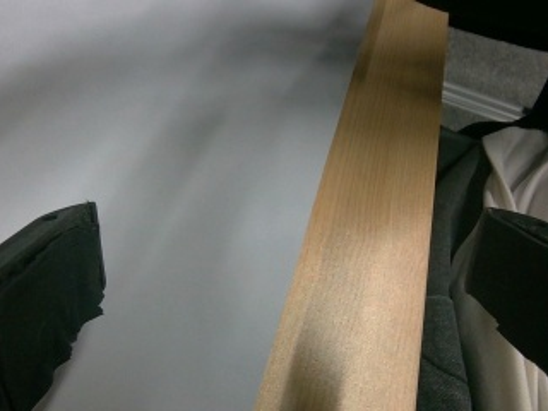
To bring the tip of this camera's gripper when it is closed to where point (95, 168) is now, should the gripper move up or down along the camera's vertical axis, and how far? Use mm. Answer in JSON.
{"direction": "up", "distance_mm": 23}

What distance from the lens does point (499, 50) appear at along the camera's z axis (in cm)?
133.4

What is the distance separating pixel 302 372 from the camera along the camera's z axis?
13.9 cm

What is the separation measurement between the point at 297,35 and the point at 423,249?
0.138 metres

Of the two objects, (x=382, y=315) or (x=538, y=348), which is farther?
(x=382, y=315)

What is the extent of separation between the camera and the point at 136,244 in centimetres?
13.6

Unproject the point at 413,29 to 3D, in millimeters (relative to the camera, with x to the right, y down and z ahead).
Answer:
(100, -127, 275)

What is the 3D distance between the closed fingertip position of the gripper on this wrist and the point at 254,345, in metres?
0.042

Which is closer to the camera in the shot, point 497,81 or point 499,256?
point 499,256

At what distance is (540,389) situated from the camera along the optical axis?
151mm

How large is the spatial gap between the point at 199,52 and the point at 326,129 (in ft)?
0.266

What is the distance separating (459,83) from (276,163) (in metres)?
1.258

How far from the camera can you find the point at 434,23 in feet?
0.929

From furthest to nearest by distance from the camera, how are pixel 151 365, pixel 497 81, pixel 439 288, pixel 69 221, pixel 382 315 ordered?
1. pixel 497 81
2. pixel 439 288
3. pixel 382 315
4. pixel 151 365
5. pixel 69 221

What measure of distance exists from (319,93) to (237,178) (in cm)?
7.0

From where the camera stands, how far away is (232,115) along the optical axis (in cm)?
17.7

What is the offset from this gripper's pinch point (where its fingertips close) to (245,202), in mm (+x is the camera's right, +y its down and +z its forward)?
(-14, -9, 39)

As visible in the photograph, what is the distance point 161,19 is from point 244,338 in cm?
18.0

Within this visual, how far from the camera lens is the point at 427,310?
0.579ft

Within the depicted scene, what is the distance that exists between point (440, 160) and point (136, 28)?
0.208 meters

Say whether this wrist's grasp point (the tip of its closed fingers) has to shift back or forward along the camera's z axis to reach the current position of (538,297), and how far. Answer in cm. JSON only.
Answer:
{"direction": "back", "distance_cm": 3.9}

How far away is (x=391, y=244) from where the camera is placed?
17.6cm

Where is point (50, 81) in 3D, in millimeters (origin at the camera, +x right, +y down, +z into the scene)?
(-108, -60, 171)

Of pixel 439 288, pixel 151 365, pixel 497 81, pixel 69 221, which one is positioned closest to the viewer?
pixel 69 221

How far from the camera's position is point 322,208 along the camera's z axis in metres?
0.181

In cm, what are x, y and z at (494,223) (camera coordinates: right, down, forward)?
(4.7, 0.4, 8.3)
